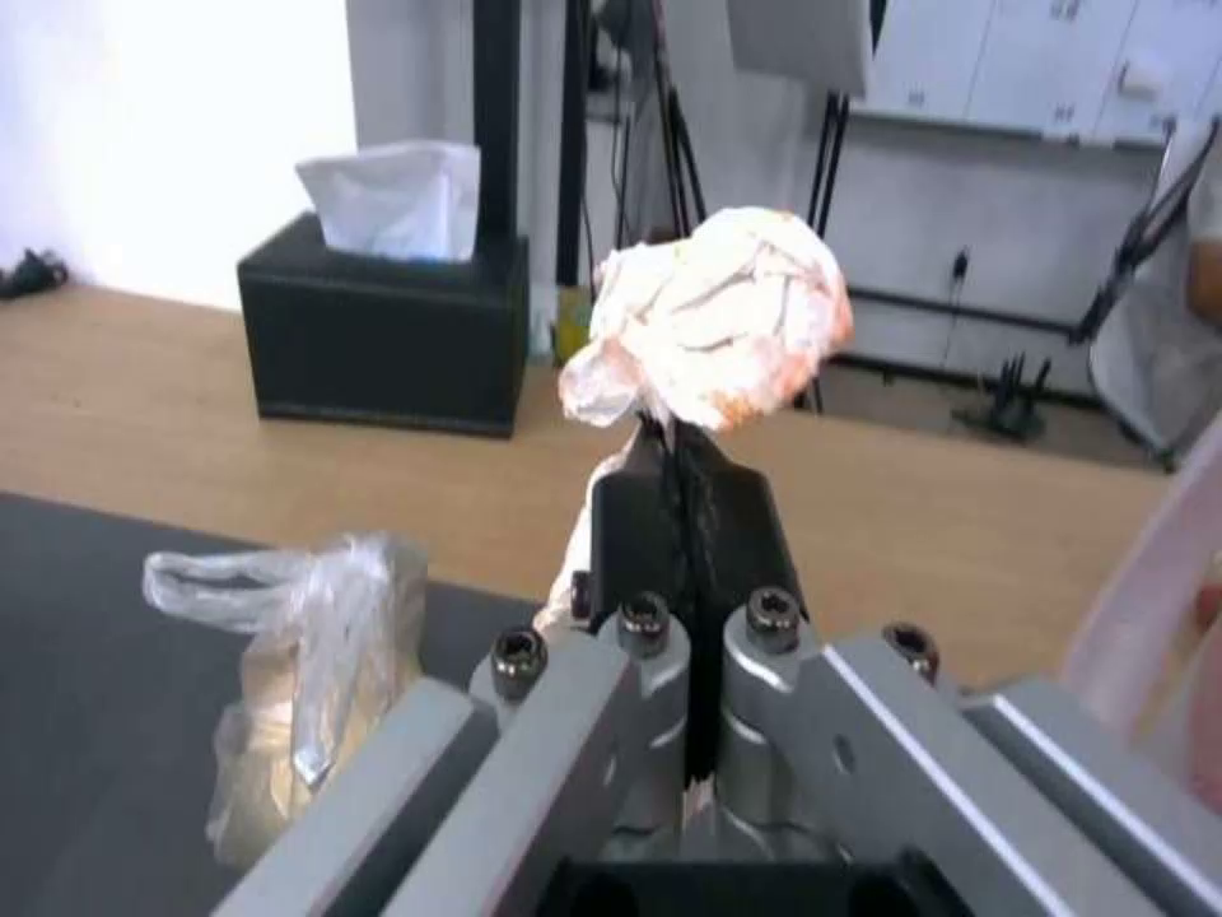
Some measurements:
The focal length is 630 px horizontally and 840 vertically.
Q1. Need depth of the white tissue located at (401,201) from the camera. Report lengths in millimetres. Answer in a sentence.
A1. The z-distance from the camera to the white tissue located at (401,201) is 479 millimetres.

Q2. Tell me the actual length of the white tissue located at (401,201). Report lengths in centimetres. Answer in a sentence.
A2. The longest measurement of the white tissue located at (401,201) is around 12.4 centimetres.

